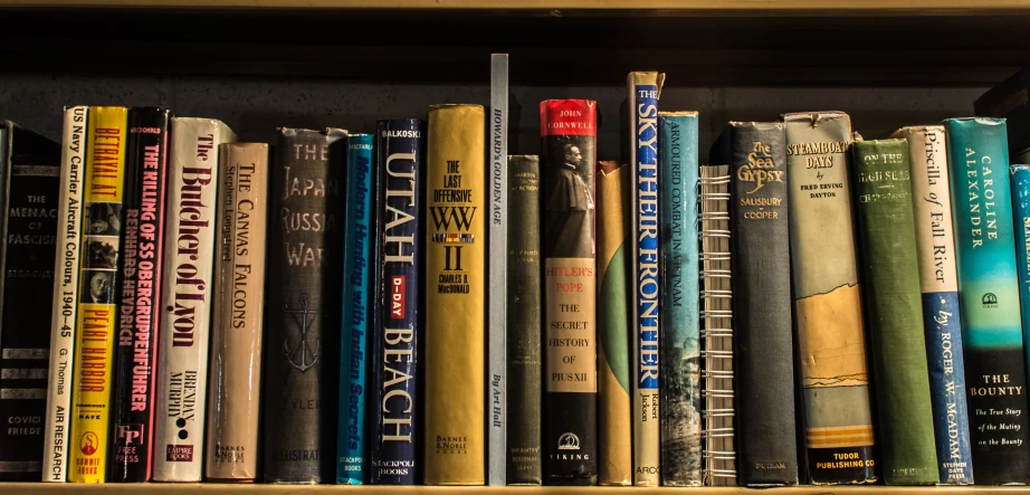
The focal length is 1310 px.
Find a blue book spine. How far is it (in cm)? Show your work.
Pixel: (678, 300)
Endpoints: (678, 112), (682, 484)
Span in the image = √((682 - 678)² + (484 - 112)²) = 372 px
Physical span ≈ 23.7 cm
Depth = focal length · physical span / span in the image = 1310 · 23.7 / 372 = 83.5 cm
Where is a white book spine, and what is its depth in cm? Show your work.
Pixel: (66, 301)
Endpoints: (53, 482), (76, 106)
Span in the image = √((76 - 53)² + (482 - 106)²) = 377 px
Physical span ≈ 23.8 cm
Depth = focal length · physical span / span in the image = 1310 · 23.8 / 377 = 82.7 cm
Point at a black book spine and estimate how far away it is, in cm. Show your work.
Pixel: (137, 296)
Endpoints: (127, 481), (151, 108)
Span in the image = √((151 - 127)² + (481 - 108)²) = 374 px
Physical span ≈ 23.7 cm
Depth = focal length · physical span / span in the image = 1310 · 23.7 / 374 = 83.0 cm
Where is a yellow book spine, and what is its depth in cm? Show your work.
Pixel: (455, 296)
Endpoints: (455, 105), (455, 484)
Span in the image = 484 - 105 = 379 px
Physical span ≈ 24.0 cm
Depth = focal length · physical span / span in the image = 1310 · 24.0 / 379 = 83.0 cm
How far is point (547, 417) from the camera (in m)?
0.83
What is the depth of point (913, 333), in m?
0.83
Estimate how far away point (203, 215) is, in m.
0.85
